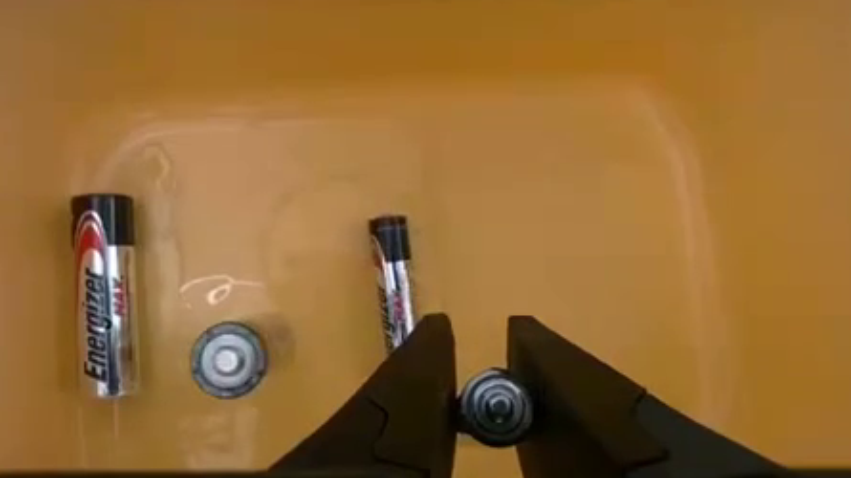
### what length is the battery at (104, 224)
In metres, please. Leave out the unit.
0.049

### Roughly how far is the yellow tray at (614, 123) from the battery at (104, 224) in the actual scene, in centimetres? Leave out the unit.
14.4

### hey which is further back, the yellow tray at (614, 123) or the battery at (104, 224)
yellow tray

